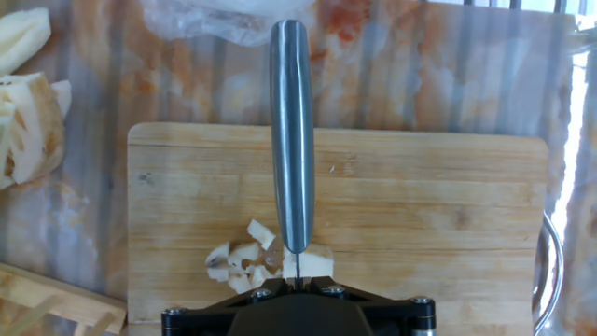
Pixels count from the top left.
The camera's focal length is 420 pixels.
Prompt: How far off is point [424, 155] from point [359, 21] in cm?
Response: 12.1cm

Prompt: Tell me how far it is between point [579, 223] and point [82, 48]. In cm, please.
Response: 44.3cm

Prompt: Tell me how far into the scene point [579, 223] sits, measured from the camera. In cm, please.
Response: 37.3cm

